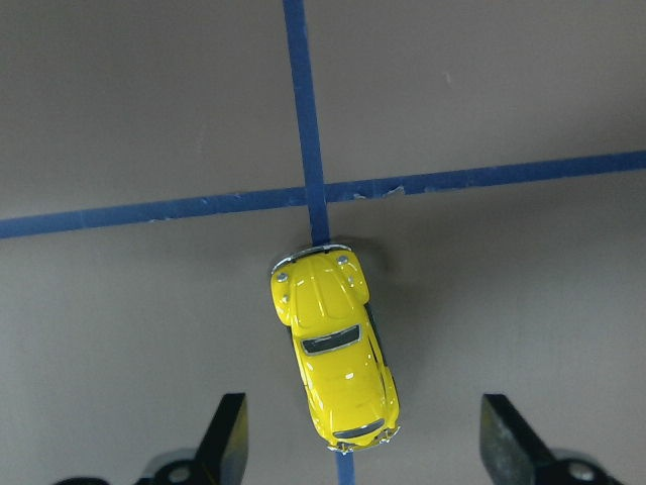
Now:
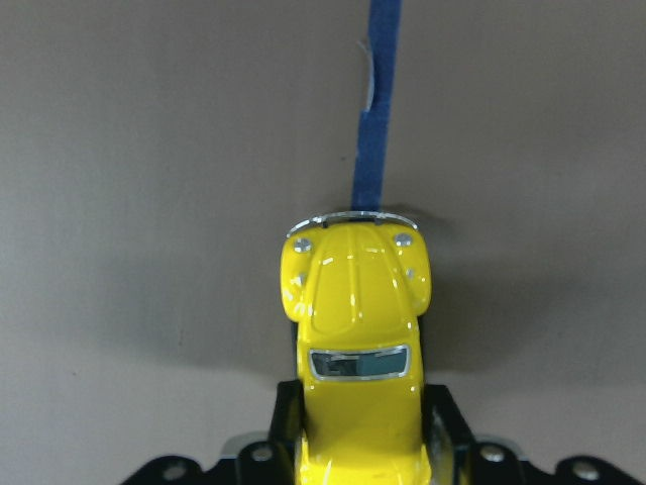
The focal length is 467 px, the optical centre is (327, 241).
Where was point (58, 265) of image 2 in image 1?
[152, 435]
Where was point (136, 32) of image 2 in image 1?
[180, 297]
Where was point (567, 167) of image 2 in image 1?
[448, 326]
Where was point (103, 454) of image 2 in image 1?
out of view
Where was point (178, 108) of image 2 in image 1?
[211, 334]
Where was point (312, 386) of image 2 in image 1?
moved
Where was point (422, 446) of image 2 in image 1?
moved
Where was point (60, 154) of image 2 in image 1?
[144, 371]
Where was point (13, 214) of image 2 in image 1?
[121, 411]
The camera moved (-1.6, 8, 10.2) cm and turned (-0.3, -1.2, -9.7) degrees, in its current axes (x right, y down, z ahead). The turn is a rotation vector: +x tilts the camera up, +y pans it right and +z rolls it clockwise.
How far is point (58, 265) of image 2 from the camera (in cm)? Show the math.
In image 1: (152, 435)
Lens distortion: small
Without the rotation = (152, 435) rotated by (0.3, 1.2, 9.7) degrees = (134, 399)
Shift in y = 399 - 265 = 134 px
Pixels from centre = 399 - 241 = 158 px
Depth = (focal length * move down - pixels from centre * move ahead) / shift = (467 * 8 - 158 * 10.2) / 134 = (3736 - 1611.6) / 134 = 2124.4 / 134 = 15.9 cm
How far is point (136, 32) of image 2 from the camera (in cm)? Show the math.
In image 1: (180, 297)
Lens distortion: small
Without the rotation = (180, 297) rotated by (0.3, 1.2, 9.7) degrees = (184, 270)
Shift in y = 270 - 32 = 238 px
Pixels from centre = 270 - 241 = 29 px
Depth = (focal length * move down - pixels from centre * move ahead) / shift = (467 * 8 - 29 * 10.2) / 238 = (3736 - 295.8) / 238 = 3440.2 / 238 = 14.5 cm
